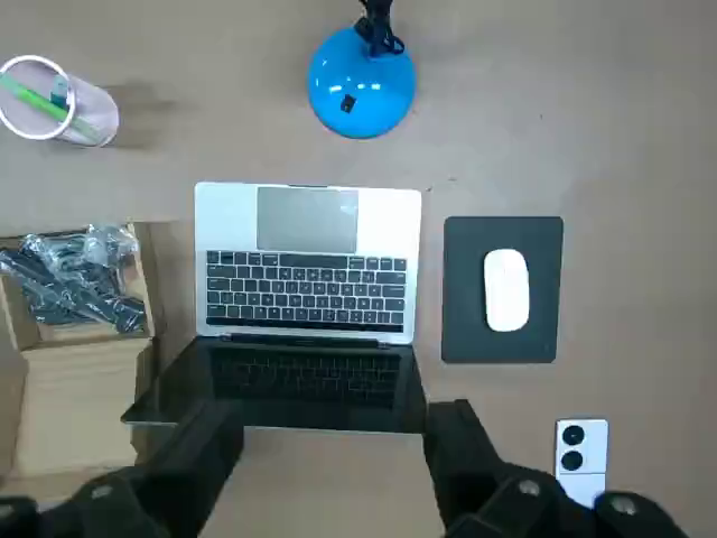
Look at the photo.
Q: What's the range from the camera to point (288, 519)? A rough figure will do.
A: approx. 65 centimetres
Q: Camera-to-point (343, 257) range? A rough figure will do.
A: approx. 59 centimetres
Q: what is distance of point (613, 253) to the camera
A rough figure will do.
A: approx. 60 centimetres
